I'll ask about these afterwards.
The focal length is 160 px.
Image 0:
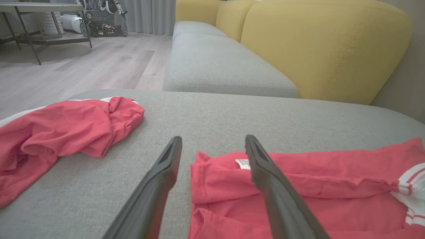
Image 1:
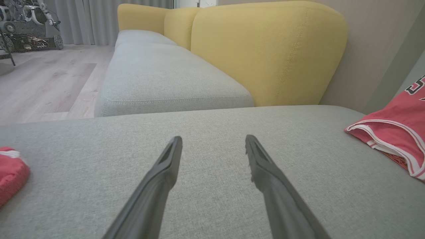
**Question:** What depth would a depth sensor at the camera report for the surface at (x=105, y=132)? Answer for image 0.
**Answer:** Around 21.8 centimetres.

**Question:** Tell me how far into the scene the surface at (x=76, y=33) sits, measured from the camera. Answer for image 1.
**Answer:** Around 267.8 centimetres.

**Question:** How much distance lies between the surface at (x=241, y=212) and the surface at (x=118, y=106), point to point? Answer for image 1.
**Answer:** Around 44.5 centimetres.

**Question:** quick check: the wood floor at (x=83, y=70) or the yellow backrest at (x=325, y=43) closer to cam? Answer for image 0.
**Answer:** The yellow backrest.

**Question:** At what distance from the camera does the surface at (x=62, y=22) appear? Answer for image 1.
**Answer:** Around 252.4 centimetres.

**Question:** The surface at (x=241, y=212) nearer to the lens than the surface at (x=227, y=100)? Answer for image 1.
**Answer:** Yes.

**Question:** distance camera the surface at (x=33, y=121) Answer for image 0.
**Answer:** Around 18.4 centimetres.

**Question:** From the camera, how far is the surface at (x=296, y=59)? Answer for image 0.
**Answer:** Around 76.6 centimetres.

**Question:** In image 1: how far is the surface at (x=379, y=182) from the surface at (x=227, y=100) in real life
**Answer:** Around 45.2 centimetres.

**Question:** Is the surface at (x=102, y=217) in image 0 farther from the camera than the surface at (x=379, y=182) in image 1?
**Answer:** No.

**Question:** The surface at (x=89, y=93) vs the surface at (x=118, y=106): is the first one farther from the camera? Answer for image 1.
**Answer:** Yes.

